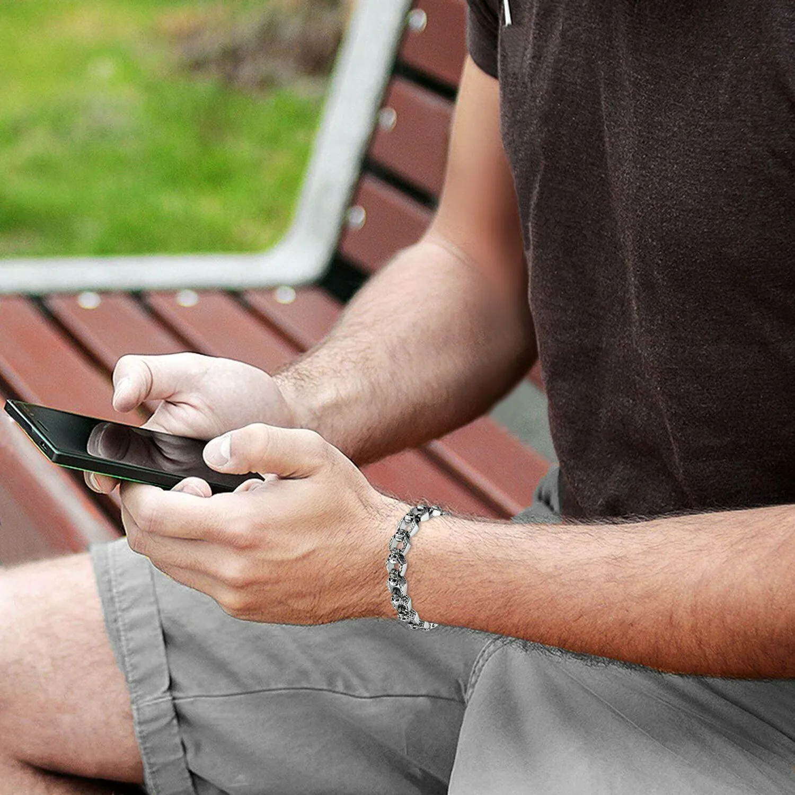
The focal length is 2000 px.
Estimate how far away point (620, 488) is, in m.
1.175
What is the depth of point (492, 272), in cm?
136.4
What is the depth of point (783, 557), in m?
1.013
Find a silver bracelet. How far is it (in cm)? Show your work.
Position in the image: (400, 565)
Endpoints: (405, 624), (412, 508)
Size in pixels = √((412 - 405)² + (624 - 508)²) = 116 px
Actual size ≈ 6.2 cm
Distance from the camera = focal length · actual size / size in pixels = 2000 · 6.2 / 116 = 106.9 cm
